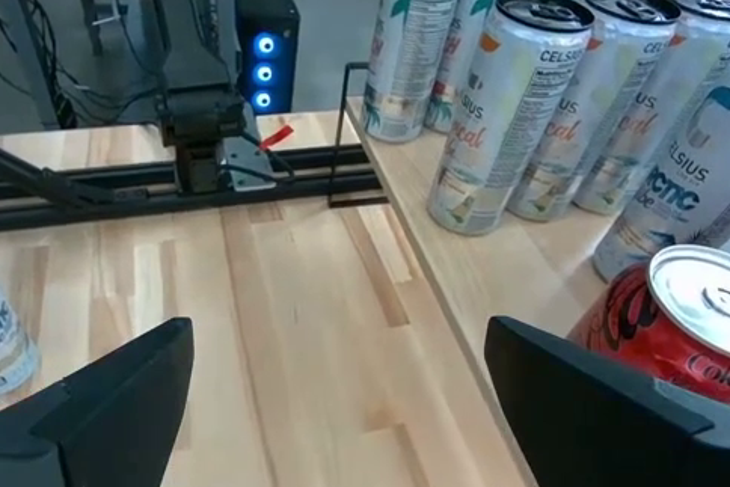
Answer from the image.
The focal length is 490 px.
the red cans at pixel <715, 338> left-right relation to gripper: Right
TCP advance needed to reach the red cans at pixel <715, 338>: 0.05 m
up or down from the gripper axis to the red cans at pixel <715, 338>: Down
